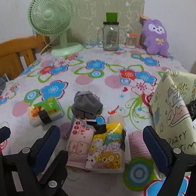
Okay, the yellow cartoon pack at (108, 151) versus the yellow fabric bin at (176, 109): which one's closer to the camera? yellow fabric bin
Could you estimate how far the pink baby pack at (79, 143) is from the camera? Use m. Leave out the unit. 0.175
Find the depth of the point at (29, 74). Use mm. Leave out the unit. 387
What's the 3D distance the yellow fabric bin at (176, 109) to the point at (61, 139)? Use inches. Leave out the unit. 7.5
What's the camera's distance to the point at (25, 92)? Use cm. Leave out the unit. 30.0
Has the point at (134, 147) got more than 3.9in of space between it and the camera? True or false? true
